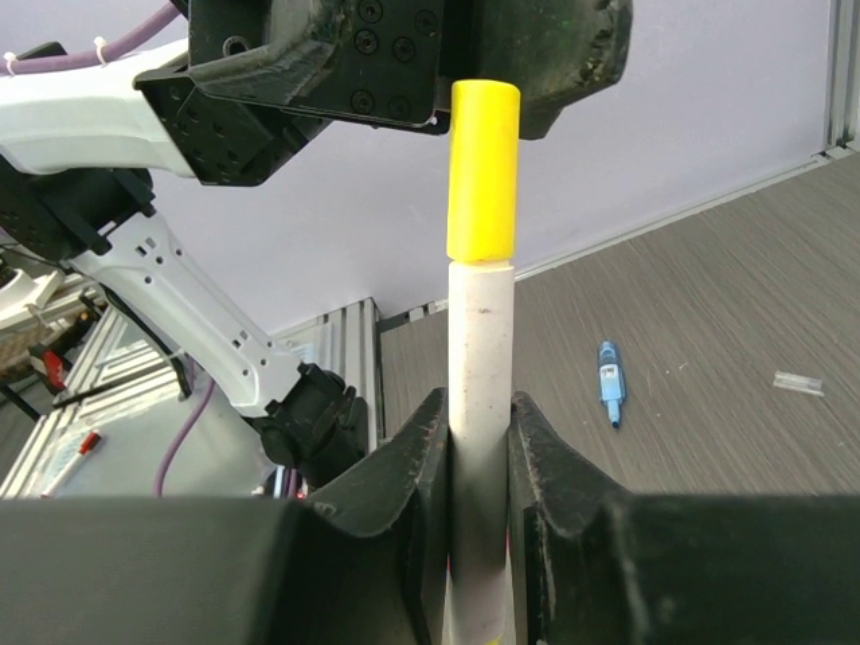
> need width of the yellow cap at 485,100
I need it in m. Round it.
0.01 meters
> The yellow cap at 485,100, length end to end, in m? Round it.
0.03 meters
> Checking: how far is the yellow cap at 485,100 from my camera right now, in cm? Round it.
10 centimeters
